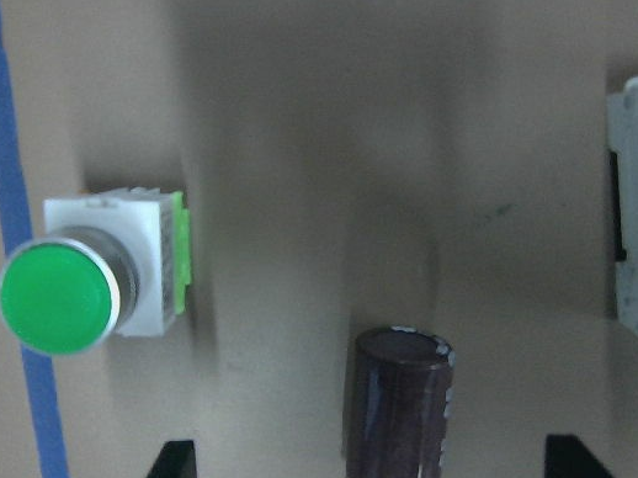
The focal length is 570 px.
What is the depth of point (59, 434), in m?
0.193
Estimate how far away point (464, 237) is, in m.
0.180
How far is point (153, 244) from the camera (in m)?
0.145
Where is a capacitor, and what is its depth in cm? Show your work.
Position in the image: (400, 398)
Edges: (350, 419), (446, 426)
Size in the image = sqrt((446 - 350)^2 + (426 - 419)^2) = 96 px
Real size ≈ 2.9 cm
Depth = focal length * real size / size in the image = 570 * 2.9 / 96 = 17.2 cm
